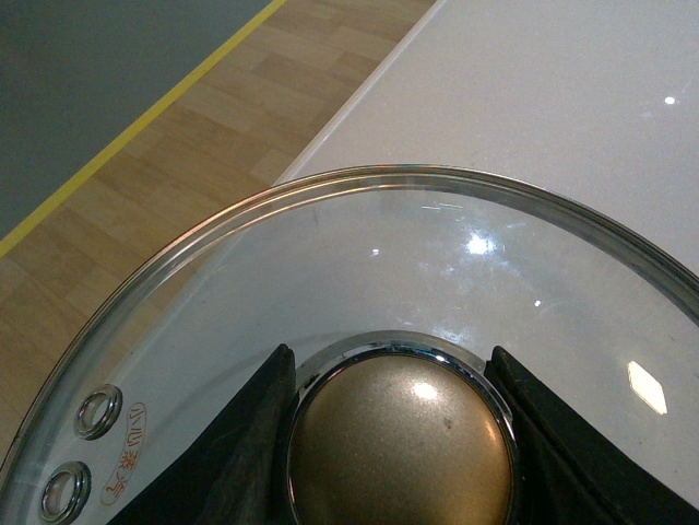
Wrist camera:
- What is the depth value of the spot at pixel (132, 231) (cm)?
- Roughly 124.4 centimetres.
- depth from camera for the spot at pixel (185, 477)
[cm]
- Roughly 6.2 centimetres.
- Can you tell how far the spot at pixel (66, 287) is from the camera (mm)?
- Roughly 1171 millimetres.
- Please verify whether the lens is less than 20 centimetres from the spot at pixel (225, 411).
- Yes.
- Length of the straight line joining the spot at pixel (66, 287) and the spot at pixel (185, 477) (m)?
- Roughly 1.334 metres.
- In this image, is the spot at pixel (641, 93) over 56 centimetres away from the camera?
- No.
